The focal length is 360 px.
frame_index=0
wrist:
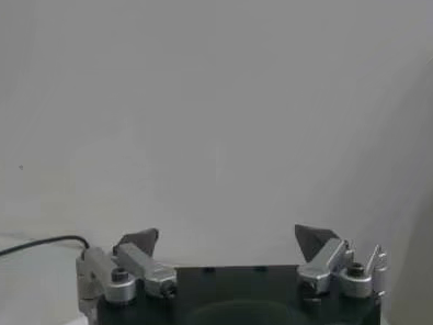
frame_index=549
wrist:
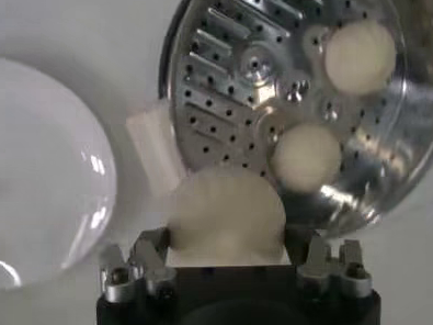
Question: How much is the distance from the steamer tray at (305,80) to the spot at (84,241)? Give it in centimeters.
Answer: Approximately 38cm

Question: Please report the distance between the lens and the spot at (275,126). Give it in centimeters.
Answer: Approximately 41cm

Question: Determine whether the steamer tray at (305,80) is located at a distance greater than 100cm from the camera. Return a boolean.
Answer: False

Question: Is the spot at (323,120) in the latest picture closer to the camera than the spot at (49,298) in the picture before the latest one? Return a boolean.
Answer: True

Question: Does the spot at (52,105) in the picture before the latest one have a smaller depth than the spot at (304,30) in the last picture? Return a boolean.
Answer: False

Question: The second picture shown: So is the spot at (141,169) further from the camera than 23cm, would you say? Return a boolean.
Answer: True

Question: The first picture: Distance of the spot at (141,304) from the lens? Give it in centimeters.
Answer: Approximately 14cm

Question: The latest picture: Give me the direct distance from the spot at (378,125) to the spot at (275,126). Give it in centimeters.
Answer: Approximately 13cm

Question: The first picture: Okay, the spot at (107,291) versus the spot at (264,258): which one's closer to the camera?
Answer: The spot at (107,291)

